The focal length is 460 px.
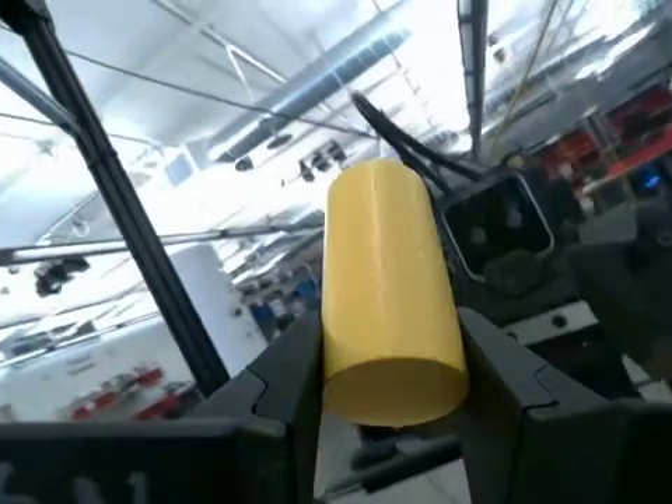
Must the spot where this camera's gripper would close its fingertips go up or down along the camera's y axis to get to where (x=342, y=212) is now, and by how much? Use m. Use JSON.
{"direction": "up", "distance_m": 0.029}

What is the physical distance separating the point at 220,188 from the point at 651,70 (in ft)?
14.328

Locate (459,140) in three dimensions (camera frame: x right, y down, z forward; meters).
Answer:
(1.358, -1.221, 5.028)

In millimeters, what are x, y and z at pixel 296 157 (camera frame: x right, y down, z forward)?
(-445, -1047, 5066)

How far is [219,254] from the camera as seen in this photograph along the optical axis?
5.017 m

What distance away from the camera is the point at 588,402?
64mm

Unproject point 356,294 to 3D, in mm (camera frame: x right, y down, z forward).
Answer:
(4, 9, 94)

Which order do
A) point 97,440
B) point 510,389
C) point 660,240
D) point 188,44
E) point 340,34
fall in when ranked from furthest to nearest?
point 340,34
point 188,44
point 660,240
point 510,389
point 97,440

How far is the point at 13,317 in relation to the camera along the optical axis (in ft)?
14.966

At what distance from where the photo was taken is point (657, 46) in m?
4.344

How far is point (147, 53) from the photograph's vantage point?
2.976 meters

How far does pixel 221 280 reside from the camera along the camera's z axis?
4.838m

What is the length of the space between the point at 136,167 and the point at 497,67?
12.221 ft

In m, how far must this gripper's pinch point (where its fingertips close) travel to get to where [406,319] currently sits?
0.023

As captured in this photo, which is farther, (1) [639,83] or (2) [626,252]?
(1) [639,83]

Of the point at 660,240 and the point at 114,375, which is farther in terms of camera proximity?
the point at 114,375

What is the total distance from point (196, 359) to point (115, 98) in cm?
313.2

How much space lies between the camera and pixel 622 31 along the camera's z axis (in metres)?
4.498

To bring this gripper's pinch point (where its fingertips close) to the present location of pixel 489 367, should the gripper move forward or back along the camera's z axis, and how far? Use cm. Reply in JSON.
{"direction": "back", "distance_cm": 3.3}

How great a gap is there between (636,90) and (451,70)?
1765 mm

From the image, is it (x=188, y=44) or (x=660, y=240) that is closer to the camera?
(x=660, y=240)

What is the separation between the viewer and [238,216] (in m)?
5.050

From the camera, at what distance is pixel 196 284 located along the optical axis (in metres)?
4.621

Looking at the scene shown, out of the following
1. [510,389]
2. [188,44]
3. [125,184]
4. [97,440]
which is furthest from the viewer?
[188,44]

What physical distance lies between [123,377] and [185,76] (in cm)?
337.2

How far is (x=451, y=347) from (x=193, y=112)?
13.252 ft

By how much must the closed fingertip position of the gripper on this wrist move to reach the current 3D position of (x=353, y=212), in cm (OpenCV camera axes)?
(-0.5, -2.9, 0.2)
